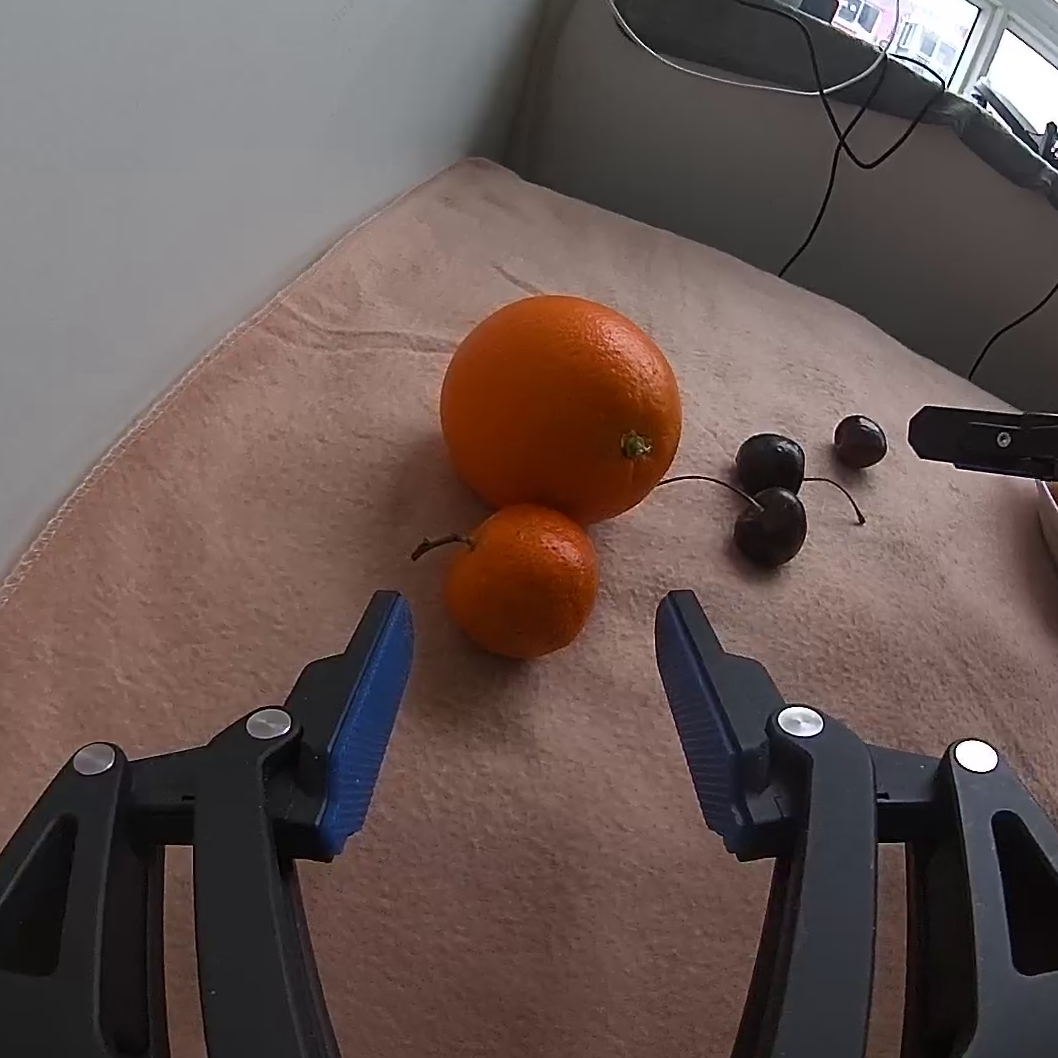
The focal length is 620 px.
**Question:** Depth reading at the pink cloth?
**Answer:** around 99 millimetres

**Question:** Depth reading at the small orange @ column 522, row 583?
**Answer:** around 129 millimetres

**Question:** How wide is the small orange @ column 522, row 583, so I know how far to open the claw?
**Answer:** around 36 millimetres

